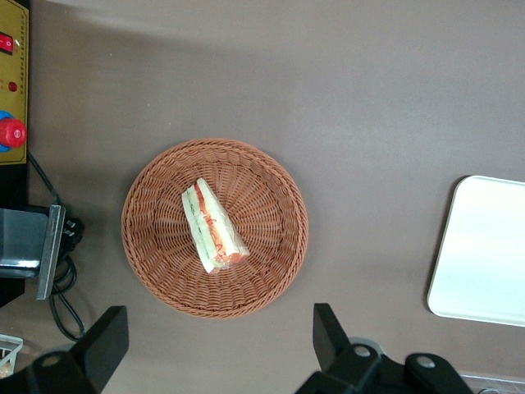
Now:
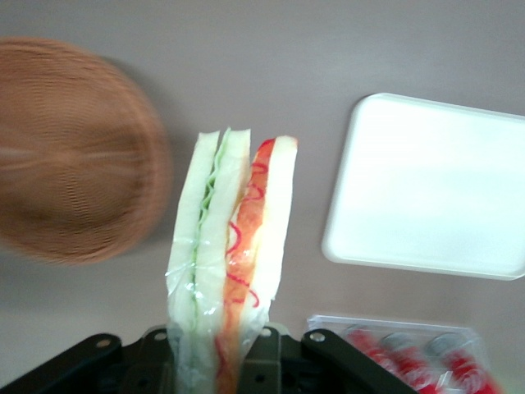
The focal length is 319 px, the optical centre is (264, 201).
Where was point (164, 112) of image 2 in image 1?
[301, 190]
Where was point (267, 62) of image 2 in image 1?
[386, 151]
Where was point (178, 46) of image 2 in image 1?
[317, 139]
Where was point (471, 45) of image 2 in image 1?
out of view
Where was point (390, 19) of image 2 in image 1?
[483, 118]
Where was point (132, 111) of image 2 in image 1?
[287, 191]
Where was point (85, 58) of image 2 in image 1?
[260, 153]
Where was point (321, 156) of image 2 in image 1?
[426, 225]
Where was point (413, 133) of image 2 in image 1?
[504, 206]
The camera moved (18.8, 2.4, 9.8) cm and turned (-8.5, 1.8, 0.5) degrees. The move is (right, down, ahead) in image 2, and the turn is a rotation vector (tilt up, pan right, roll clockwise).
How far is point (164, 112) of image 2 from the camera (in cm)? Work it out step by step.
In image 1: (301, 190)
Lens distortion: small
With the camera's turn undone = (301, 190) rotated by (8.5, -1.8, -0.5) degrees = (291, 142)
Shift in x = 291 - 164 = 127 px
Pixels from centre = 291 - 264 = 27 px
Depth = (focal length * move right - pixels from centre * move ahead) / shift = (319 * 18.8 - 27 * 9.8) / 127 = (5997.2 - 264.6) / 127 = 5732.6 / 127 = 45.1 cm
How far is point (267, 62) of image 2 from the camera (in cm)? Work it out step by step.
In image 1: (386, 151)
Lens distortion: small
With the camera's turn undone = (386, 151) rotated by (8.5, -1.8, -0.5) degrees = (378, 101)
Shift in x = 378 - 267 = 111 px
Pixels from centre = 378 - 264 = 114 px
Depth = (focal length * move right - pixels from centre * move ahead) / shift = (319 * 18.8 - 114 * 9.8) / 111 = (5997.2 - 1117.2) / 111 = 4880 / 111 = 44.0 cm
